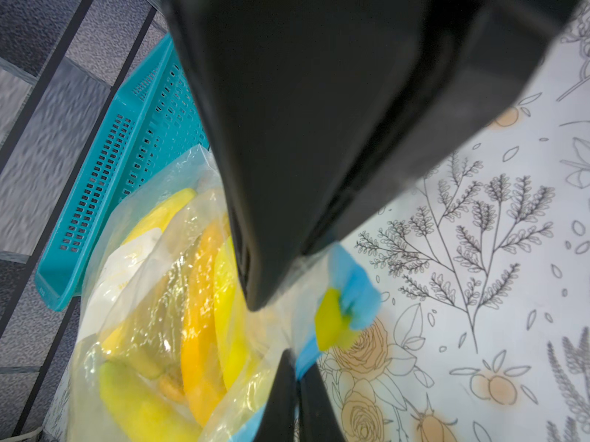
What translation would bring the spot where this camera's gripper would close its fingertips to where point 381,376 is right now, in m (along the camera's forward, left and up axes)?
(0.052, -0.051, -0.036)

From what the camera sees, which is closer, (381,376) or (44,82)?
(381,376)

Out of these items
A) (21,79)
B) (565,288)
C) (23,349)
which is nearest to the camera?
(565,288)

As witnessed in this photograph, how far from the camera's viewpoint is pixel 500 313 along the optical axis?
0.407ft

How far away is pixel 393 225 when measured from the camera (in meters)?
0.171

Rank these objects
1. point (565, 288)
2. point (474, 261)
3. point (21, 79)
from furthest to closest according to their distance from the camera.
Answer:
point (21, 79) → point (474, 261) → point (565, 288)

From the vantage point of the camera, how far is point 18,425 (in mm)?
460

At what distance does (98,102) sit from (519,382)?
0.705m

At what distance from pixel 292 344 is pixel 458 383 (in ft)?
0.331

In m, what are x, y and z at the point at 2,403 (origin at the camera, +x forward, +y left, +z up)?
(0.445, 0.526, -0.307)

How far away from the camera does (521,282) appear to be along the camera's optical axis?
123mm

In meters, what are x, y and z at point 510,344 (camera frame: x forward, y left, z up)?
(0.118, -0.102, -0.055)

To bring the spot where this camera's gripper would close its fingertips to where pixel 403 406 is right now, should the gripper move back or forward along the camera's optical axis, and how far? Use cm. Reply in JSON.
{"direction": "forward", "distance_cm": 4.1}

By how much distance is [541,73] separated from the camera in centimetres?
14.4

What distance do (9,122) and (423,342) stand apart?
0.669 metres

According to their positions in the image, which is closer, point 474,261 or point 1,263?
point 474,261

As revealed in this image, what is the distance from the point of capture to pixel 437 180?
162 mm

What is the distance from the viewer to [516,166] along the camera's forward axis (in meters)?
0.138

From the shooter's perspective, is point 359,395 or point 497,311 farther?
point 359,395

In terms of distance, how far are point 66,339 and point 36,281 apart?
21.6 cm

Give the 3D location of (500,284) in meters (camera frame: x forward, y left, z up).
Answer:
(0.127, -0.105, -0.030)

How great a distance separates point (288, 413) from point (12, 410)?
0.704m

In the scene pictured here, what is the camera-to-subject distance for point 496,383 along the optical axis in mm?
117

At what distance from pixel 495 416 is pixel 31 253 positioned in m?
0.676

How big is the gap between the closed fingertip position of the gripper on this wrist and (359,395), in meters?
0.084

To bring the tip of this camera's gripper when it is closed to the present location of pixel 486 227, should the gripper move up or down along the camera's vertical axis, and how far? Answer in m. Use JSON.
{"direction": "up", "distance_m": 0.047}

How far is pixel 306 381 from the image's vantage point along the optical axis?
0.076 metres
